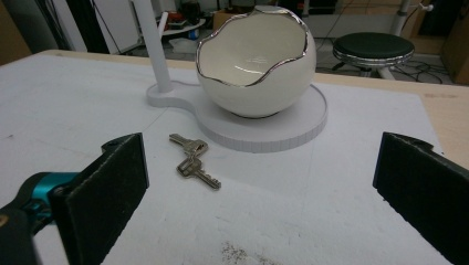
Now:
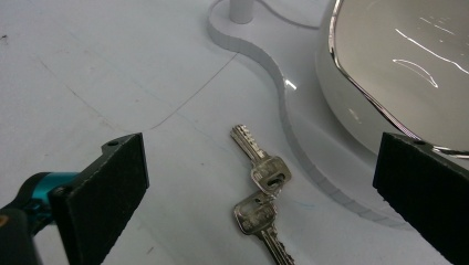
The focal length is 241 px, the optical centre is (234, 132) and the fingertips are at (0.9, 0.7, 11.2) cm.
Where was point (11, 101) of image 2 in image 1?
[19, 163]
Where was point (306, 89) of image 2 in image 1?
[208, 106]
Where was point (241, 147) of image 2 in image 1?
[176, 142]
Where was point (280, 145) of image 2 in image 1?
[200, 136]
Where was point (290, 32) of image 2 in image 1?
[196, 89]
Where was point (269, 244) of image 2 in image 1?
[200, 176]
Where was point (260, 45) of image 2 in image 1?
[179, 97]
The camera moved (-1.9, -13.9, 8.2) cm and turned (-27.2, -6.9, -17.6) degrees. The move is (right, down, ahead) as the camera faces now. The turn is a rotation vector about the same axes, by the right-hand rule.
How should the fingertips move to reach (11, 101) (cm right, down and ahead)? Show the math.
Same point in image 1: (19, 163)
Lens distortion: small
Corrected for the turn = (19, 163) rotated by (27.2, 6.9, 17.6) degrees = (64, -17)
Parallax in y = -17 − 101 = -118 px
Pixels from centre = -17 − 132 = -149 px
Depth = (focal length × move down − pixels from centre × move ahead) / parallax = (241 × (-13.9) − (-149) × 8.2) / (-118) = (-3349.9 − (-1221.8)) / (-118) = -2128.1 / (-118) = 18.0 cm
Right of the camera ≈ -16.8 cm
Down from the camera ≈ -2.4 cm
Offset = (right, down, depth) − fingertips = (-16.8, -2.4, 18.0) − (0.9, 0.7, 11.2) = (-17.7, -3.1, 6.8) cm
Between the fingers? no
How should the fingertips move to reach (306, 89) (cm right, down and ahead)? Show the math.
Same point in image 1: (208, 106)
Lens distortion: small
Corrected for the turn = (208, 106) rotated by (27.2, 6.9, 17.6) degrees = (266, -28)
Parallax in y = -28 − 89 = -117 px
Pixels from centre = -28 − 132 = -160 px
Depth = (focal length × move down − pixels from centre × move ahead) / parallax = (241 × (-13.9) − (-160) × 8.2) / (-117) = (-3349.9 − (-1312)) / (-117) = -2037.9 / (-117) = 17.4 cm
Right of the camera = (x − centre x) × depth / focal length = (306 − 234) × 17.4 / 241 = 5.2 cm
Down from the camera = (y − centre y) × depth / focal length = (89 − 132) × 17.4 / 241 = -3.1 cm
Offset = (right, down, depth) − fingertips = (5.2, -3.1, 17.4) − (0.9, 0.7, 11.2) = (4.3, -3.8, 6.2) cm
Between the fingers? no
